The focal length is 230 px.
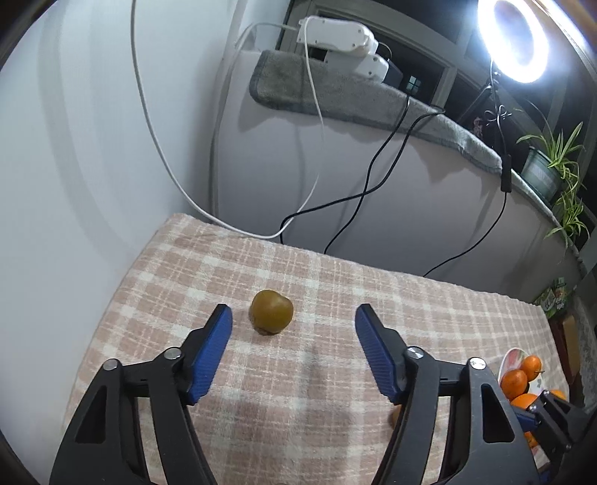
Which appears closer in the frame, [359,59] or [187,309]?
[187,309]

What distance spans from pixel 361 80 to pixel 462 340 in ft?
1.167

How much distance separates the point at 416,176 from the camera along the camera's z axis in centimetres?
32.1

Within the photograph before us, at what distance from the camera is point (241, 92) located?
10.23 inches

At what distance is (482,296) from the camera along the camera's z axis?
27.7 centimetres

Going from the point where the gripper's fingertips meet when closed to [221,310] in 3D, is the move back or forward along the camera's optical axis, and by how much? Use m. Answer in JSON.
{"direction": "back", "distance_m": 0.023}

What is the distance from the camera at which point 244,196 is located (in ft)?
1.248

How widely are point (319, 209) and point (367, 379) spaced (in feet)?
0.942

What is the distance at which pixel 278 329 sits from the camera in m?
0.167

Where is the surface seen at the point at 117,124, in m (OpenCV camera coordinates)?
(-0.125, -0.088, 0.108)

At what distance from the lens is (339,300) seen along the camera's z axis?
21.4 centimetres

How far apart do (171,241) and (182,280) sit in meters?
0.050

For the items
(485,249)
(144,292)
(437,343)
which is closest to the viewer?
(144,292)

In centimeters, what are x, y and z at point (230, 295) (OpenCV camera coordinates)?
(-5.4, 4.1, 19.0)

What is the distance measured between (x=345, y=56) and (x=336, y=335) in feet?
1.137

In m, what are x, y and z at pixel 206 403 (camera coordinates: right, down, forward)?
(-0.059, 0.107, 0.122)

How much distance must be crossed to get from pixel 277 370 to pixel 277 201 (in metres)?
0.287

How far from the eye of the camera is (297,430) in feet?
0.401

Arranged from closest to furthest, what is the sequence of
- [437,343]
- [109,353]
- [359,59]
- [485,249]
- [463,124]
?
[109,353] < [437,343] < [359,59] < [463,124] < [485,249]

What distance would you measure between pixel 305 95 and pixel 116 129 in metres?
0.232

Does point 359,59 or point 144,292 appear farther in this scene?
point 359,59

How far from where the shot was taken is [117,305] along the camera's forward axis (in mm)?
148

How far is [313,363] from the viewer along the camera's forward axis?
163 millimetres

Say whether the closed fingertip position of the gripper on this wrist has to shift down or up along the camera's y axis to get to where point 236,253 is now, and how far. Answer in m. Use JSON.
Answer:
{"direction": "up", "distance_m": 0.029}

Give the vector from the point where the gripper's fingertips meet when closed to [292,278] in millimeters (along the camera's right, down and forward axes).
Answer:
(0, -6, 89)

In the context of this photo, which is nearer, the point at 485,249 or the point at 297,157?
the point at 297,157

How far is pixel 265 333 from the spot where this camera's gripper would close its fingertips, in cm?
5.8
